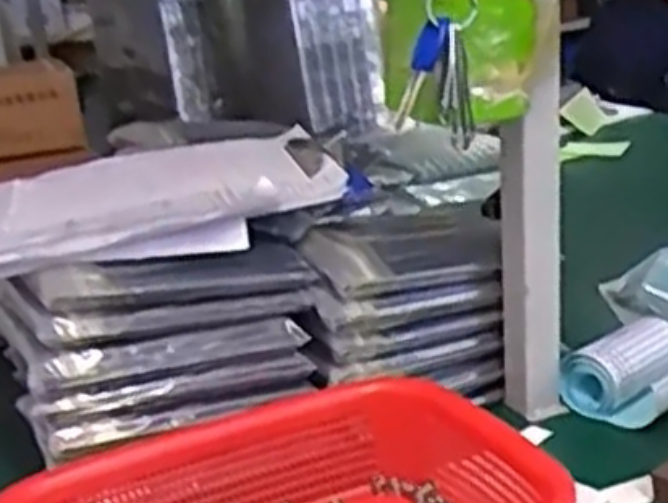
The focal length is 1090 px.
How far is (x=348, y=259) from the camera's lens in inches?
31.83

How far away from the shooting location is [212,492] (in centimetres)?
67.0

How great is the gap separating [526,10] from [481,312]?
0.773 feet

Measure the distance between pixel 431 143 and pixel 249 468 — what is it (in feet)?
3.951

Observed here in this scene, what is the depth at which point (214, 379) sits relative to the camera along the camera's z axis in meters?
0.750

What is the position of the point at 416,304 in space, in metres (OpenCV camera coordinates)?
(0.060, 0.039, 0.784)

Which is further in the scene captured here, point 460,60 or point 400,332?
point 400,332

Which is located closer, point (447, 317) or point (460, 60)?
point (460, 60)

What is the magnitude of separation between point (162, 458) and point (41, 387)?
10.7 centimetres

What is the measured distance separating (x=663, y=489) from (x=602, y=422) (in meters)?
0.130

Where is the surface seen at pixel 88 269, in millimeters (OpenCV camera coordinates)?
(-163, 13, 725)

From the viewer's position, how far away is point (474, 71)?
0.692 m

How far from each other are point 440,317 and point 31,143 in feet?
3.078

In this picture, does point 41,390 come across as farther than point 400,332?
No

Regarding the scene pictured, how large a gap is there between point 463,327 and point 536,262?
74 millimetres

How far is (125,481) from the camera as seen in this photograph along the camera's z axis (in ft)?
2.096

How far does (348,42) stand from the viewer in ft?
6.551

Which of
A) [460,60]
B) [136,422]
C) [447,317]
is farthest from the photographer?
[447,317]

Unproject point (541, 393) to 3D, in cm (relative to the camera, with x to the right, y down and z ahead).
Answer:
(15.8, 10.9, 82.4)

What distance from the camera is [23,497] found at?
60.4 cm

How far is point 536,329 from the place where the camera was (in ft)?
2.642

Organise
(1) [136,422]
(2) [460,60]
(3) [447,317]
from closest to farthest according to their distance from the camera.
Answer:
(2) [460,60] < (1) [136,422] < (3) [447,317]

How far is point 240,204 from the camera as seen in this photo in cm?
75.8
